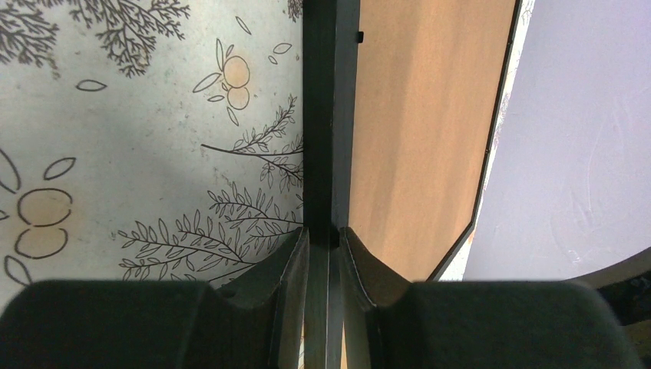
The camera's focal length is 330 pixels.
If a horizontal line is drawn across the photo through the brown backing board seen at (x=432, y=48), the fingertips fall below it.
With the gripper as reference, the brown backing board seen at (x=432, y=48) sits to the right.
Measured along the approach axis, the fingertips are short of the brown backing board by 11.3 centimeters.
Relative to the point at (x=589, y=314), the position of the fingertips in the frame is higher.
